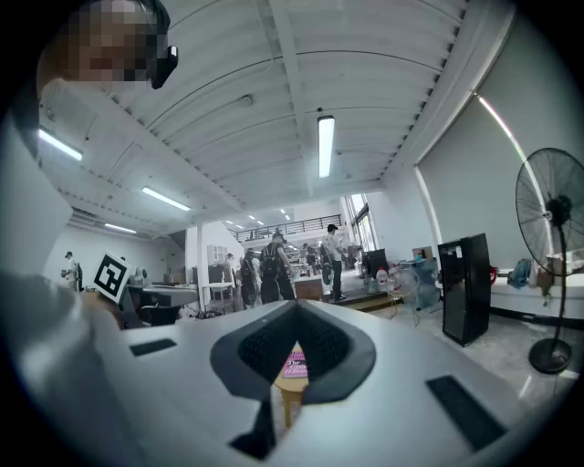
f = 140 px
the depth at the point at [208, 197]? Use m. 2.98
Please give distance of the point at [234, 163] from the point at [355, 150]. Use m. 2.18
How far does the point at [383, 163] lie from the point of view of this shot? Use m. 2.60
